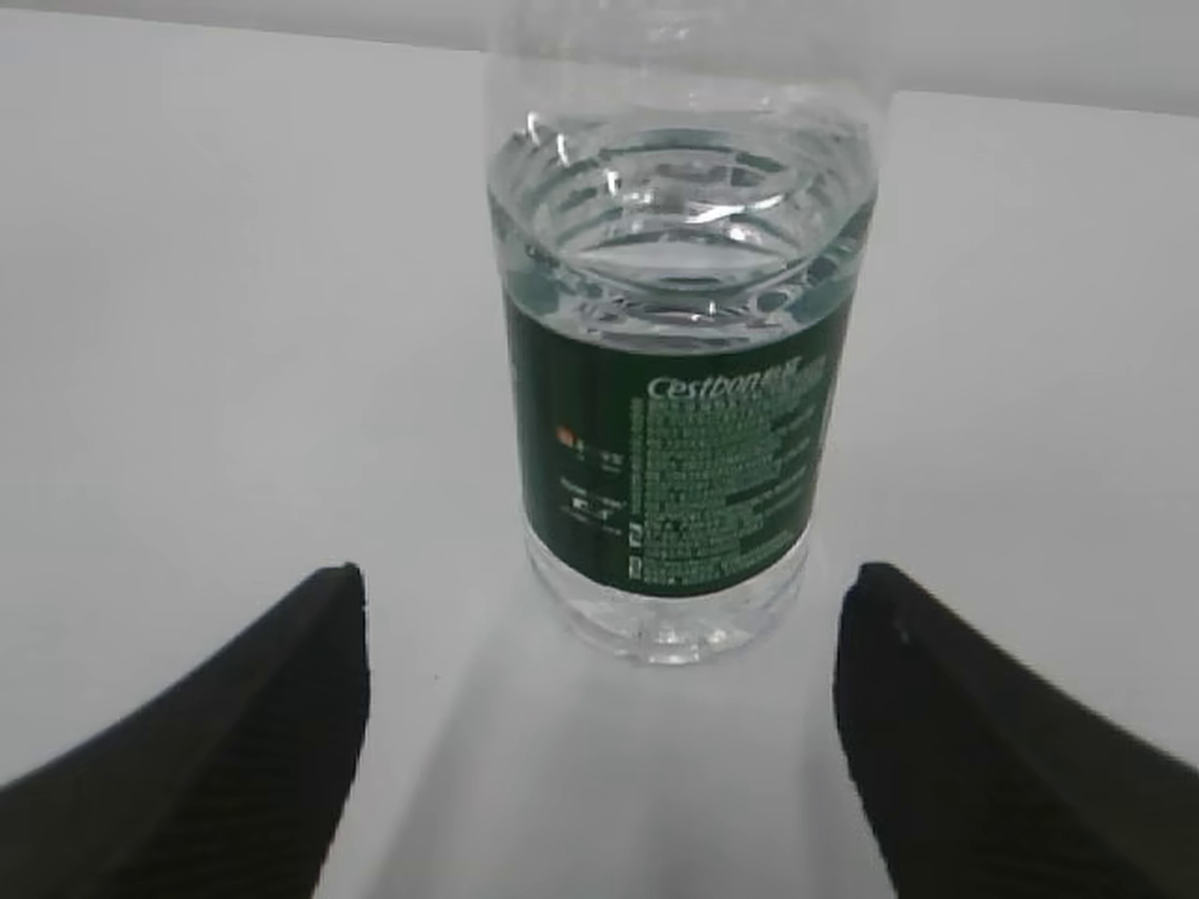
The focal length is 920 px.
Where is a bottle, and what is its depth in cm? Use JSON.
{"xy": [688, 225], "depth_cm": 12.9}
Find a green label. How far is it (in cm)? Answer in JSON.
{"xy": [667, 467], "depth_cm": 14.6}
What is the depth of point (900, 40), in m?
0.413
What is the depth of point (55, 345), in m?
0.271
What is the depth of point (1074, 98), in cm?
41.0
